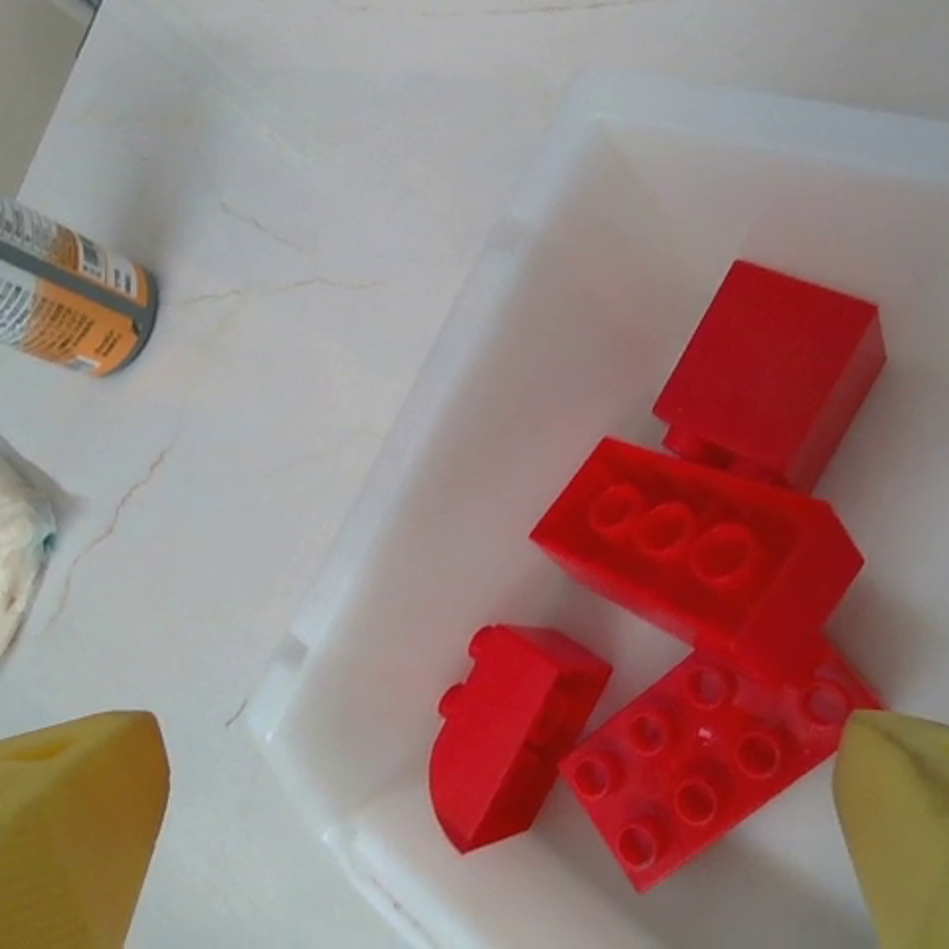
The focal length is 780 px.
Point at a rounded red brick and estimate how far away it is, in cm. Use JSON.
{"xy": [513, 728], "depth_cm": 17.0}
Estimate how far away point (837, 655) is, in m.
0.160
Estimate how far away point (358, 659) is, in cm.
15.3
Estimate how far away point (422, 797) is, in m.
0.179
